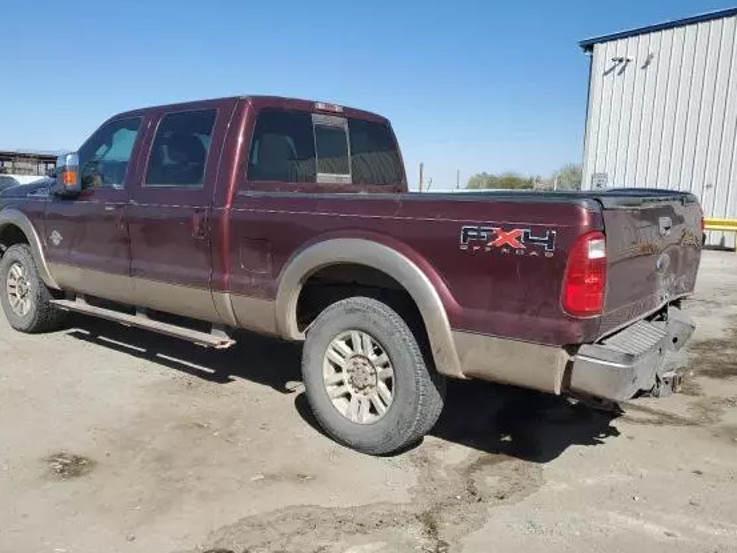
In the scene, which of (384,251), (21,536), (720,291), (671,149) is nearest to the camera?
(21,536)

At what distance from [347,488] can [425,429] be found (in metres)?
0.55

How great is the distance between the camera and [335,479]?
3521mm

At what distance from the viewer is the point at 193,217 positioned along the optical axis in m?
4.48

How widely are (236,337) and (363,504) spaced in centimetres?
356

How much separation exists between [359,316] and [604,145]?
17.9 meters

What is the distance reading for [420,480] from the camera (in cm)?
354

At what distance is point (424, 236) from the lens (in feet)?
11.2

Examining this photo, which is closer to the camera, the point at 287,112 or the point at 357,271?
the point at 357,271

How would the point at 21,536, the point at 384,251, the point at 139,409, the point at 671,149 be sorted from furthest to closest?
1. the point at 671,149
2. the point at 139,409
3. the point at 384,251
4. the point at 21,536

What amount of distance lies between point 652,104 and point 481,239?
58.1 ft

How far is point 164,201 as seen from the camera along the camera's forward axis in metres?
4.70

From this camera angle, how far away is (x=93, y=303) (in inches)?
233

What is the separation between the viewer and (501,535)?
3008 mm

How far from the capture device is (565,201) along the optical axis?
2.99m

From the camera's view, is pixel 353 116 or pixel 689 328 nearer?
pixel 689 328

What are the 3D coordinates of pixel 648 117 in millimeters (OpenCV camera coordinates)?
(7793, -4421, 18826)

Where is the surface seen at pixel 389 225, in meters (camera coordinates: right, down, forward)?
(0.11, -0.27, 3.55)

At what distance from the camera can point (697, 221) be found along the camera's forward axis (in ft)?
14.2

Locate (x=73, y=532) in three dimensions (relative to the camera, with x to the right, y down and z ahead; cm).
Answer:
(-130, 113, 291)

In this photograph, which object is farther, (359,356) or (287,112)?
(287,112)

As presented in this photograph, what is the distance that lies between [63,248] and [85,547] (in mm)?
3519

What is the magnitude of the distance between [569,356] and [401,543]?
1.14m
